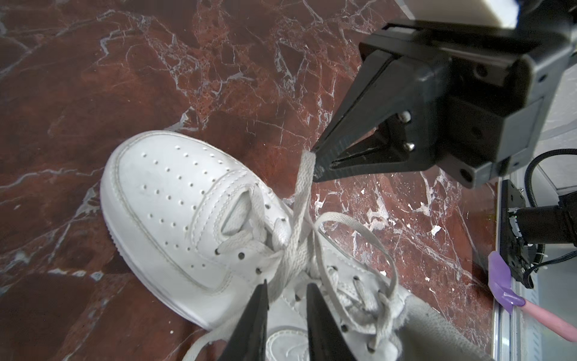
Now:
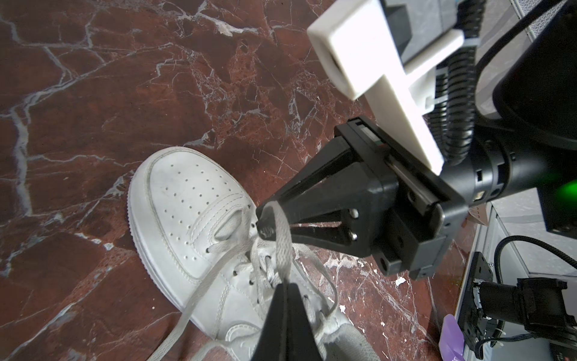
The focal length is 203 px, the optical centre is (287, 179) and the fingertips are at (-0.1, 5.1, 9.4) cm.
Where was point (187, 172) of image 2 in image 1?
[167, 160]
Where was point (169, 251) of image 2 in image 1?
[169, 264]
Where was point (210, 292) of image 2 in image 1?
[233, 300]
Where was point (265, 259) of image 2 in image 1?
[293, 245]
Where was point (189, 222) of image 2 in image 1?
[184, 222]
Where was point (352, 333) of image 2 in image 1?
[416, 305]
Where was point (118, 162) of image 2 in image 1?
[82, 171]
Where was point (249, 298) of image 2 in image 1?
[284, 298]
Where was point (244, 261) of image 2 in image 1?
[266, 253]
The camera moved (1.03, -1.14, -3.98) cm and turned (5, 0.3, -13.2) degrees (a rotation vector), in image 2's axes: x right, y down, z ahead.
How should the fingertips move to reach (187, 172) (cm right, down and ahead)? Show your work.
In image 1: (167, 160)
Lens distortion: small
Corrected for the turn = (167, 160) rotated by (-5, -0.3, 13.2) degrees = (172, 151)
Disparity in y = 151 - 172 = -21 px
Pixels from centre = 151 - 179 = -28 px
Depth = (focal length * move down - pixels from centre * move ahead) / disparity = (203 * (-1.14) - (-28) * (-3.98)) / (-21) = (-231.42 - 111.44) / (-21) = -342.86 / (-21) = 16.3 cm
Right of the camera = (x - centre x) * depth / focal length = (187 - 287) * 16.3 / 203 = -8.0 cm
Down from the camera = (y - centre y) * depth / focal length = (172 - 179) * 16.3 / 203 = -0.6 cm
Offset = (right, down, depth) - fingertips = (-8.0, -0.6, 16.3) - (-0.1, 5.1, 9.4) = (-7.9, -5.7, 6.9) cm
Between the fingers? no
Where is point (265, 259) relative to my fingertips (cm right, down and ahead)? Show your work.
In image 1: (293, 245)
Lens distortion: small
Corrected for the turn = (293, 245) rotated by (-5, -0.3, 13.2) degrees = (274, 265)
Disparity in x = 274 - 265 = 9 px, too small to triangulate
Depth: about 15.1 cm
Right of the camera: about -1.6 cm
Down from the camera: about 5.6 cm
Offset = (right, down, depth) - fingertips = (-1.6, 5.6, 15.1) - (-0.1, 5.1, 9.4) = (-1.5, 0.5, 5.7) cm
Between the fingers? no
